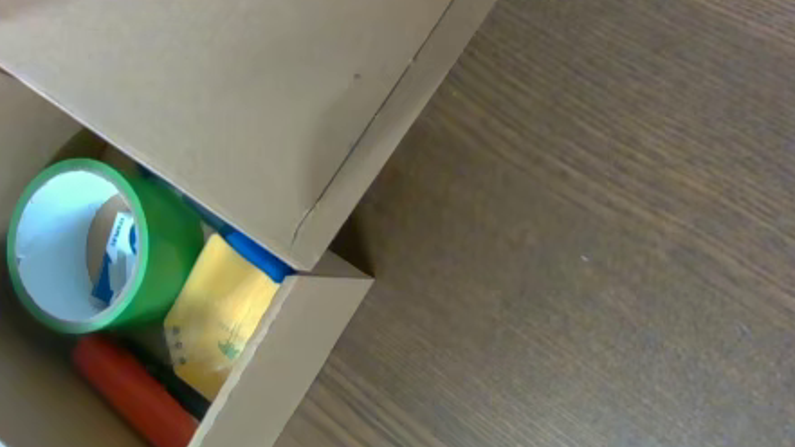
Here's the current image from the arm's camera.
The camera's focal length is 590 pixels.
the green tape roll breadth (mm) = 95
the green tape roll range from camera (mm) = 316
